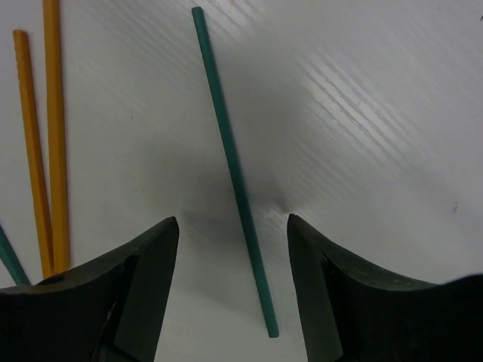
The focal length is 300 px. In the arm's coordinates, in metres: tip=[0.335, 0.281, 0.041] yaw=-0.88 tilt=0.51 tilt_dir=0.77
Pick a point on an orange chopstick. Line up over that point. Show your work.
Orange chopstick: at (20, 38)
Going straight down, the gripper lands at: (233, 214)
Gap right in the picture ≈ -0.086 m
Gap up in the picture ≈ 0.086 m
Picture right, in the arm's axes = (cos(yaw), sin(yaw)) = (cos(-0.88), sin(-0.88)) = (0.637, -0.771)
Picture up, in the arm's axes = (-sin(yaw), cos(yaw)) = (0.771, 0.637)
Move = gap right · picture right + gap up · picture up = -0.086 · (0.637, -0.771) + 0.086 · (0.771, 0.637) = (0.012, 0.121) m
Goal = tip + move = (0.335, 0.281) + (0.012, 0.121) = (0.347, 0.402) m
Distance to move = √(0.012² + 0.121²) = 0.122 m
Lined up to begin with (within 0.02 m)? 0.122 ≥ 0.02, so no
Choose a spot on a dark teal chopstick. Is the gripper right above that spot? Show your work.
Dark teal chopstick: at (198, 14)
Going straight down, the gripper lands at: (233, 214)
Gap right in the picture ≈ -0.011 m
Gap up in the picture ≈ 0.092 m
Picture right, in the arm's axes = (cos(yaw), sin(yaw)) = (cos(-0.88), sin(-0.88)) = (0.637, -0.771)
Picture up, in the arm's axes = (-sin(yaw), cos(yaw)) = (0.771, 0.637)
Move = gap right · picture right + gap up · picture up = -0.011 · (0.637, -0.771) + 0.092 · (0.771, 0.637) = (0.064, 0.067) m
Goal = tip + move = (0.335, 0.281) + (0.064, 0.067) = (0.399, 0.348) m
Distance to move = √(0.064² + 0.067²) = 0.093 m
Lined up (within 0.02 m)? 0.093 ≥ 0.02, so no
